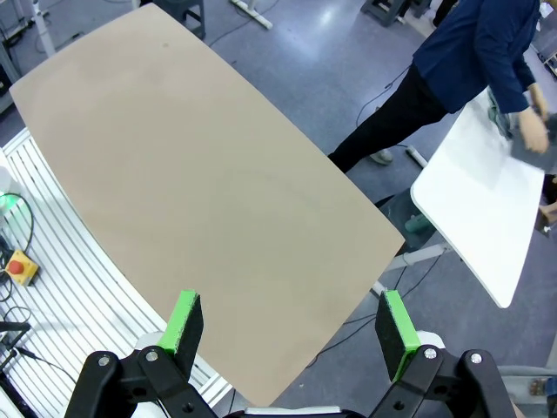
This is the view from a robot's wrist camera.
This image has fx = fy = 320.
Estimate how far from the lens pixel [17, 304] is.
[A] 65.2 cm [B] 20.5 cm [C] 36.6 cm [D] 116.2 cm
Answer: A
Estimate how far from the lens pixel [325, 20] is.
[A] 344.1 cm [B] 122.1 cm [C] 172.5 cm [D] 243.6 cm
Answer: D
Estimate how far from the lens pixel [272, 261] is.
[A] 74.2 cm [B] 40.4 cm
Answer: A
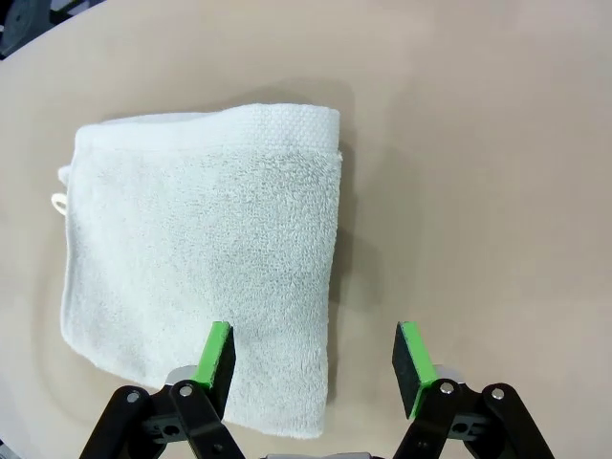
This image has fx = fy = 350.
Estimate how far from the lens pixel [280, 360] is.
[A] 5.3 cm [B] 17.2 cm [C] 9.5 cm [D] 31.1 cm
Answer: B
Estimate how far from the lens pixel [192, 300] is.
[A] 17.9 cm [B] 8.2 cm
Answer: A
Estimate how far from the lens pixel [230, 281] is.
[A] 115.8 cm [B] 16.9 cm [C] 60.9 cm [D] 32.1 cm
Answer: B
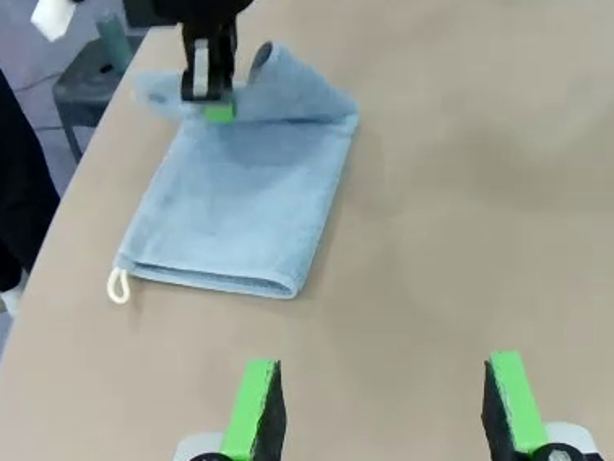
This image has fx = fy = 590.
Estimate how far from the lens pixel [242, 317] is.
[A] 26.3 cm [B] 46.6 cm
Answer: B
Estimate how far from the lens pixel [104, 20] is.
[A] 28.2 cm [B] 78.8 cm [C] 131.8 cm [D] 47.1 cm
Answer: C
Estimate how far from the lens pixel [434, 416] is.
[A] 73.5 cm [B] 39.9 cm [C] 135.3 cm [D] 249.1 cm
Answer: B
